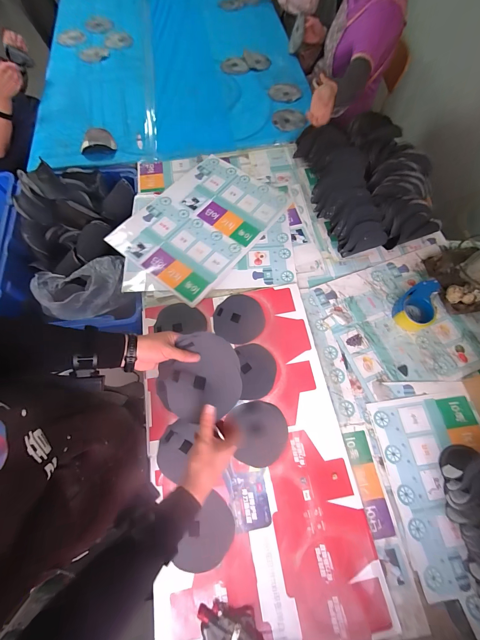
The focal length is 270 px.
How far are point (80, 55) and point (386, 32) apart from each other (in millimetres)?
1503

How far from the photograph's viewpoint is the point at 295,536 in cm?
58.4

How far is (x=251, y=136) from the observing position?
1.15m

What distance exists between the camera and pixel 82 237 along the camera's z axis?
951 millimetres

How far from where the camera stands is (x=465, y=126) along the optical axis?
62.97 inches

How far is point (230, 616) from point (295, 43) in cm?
221.4

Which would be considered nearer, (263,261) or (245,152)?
(263,261)

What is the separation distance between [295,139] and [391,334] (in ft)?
2.88

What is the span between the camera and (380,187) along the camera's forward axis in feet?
2.89

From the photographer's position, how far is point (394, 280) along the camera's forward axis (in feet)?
2.81

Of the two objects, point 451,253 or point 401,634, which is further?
point 451,253

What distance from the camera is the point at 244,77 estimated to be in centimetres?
133.5

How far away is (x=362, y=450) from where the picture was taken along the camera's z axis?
65.7 centimetres

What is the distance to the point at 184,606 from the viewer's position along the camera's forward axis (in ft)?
1.77

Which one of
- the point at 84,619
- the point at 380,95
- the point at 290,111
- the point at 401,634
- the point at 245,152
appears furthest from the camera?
the point at 380,95

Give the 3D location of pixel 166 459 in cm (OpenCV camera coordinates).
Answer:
(-17.4, 33.2, 63.5)

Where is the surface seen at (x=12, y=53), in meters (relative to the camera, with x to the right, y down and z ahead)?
(-1.031, -1.205, 1.205)

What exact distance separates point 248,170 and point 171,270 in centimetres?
52.7

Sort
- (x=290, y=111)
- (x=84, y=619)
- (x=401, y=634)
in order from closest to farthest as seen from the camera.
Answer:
(x=84, y=619), (x=401, y=634), (x=290, y=111)

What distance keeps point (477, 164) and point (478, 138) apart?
14.1cm

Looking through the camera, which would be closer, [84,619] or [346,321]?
[84,619]

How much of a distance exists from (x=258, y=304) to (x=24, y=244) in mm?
875

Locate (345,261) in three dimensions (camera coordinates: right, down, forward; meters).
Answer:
(0.347, -0.192, 0.878)
